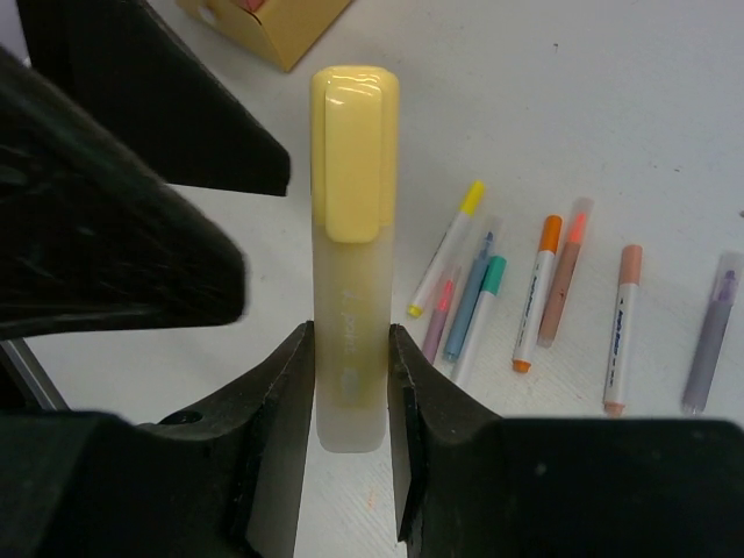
Query: How far in front of the tool tip does the grey-purple pen seen at (x=709, y=355) sit along the gripper's pointing direction, ignoring sideways offset in millimetres?
Result: about 74 millimetres
Query: Right or left: which way to slide the gripper toward the teal-capped marker seen at (x=496, y=266)?
Result: right
Query: How far is the peach-capped pen seen at (x=582, y=208) from the end of the gripper fingers in millimetres?
Result: about 276 millimetres
Query: Check whether the orange-capped marker seen at (x=551, y=229) sits less than 400 millimetres away from the jaw tips. Write 1 for yes and 0 for no.
Result: 1
Query: What's the range from the camera to the teal-capped marker seen at (x=496, y=266) in millimetres?
Result: about 347 millimetres
